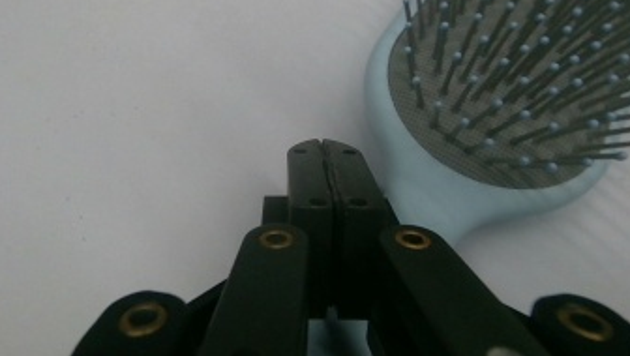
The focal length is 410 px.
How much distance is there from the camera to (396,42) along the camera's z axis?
99 millimetres

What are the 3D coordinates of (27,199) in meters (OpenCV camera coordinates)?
(-0.090, 0.007, 0.122)

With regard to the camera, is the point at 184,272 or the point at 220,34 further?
the point at 220,34

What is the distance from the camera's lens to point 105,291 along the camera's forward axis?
0.111 m

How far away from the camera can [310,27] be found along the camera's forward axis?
0.148 m

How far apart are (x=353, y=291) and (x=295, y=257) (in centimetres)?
1.9

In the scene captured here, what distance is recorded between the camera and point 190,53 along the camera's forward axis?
0.144 metres

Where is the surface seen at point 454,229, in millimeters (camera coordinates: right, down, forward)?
(31, 11, 94)

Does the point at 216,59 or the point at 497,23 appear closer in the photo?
the point at 497,23

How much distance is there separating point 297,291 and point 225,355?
1.5 centimetres

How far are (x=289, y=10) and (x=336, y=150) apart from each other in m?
0.076

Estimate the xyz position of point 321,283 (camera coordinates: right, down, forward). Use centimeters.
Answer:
(0.1, 2.1, 8.1)

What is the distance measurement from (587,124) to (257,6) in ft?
0.374

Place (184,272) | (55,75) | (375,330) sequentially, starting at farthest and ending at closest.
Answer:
(55,75) → (184,272) → (375,330)

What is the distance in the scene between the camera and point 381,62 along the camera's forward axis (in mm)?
99

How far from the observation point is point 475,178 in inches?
3.62

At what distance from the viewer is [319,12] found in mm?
151

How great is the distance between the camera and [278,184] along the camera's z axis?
0.399ft

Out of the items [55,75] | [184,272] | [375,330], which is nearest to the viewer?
[375,330]

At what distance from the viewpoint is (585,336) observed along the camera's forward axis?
5.8 cm

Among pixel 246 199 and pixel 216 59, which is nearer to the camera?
pixel 246 199

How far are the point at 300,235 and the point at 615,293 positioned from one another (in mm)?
92

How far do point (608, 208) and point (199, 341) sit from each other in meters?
0.119
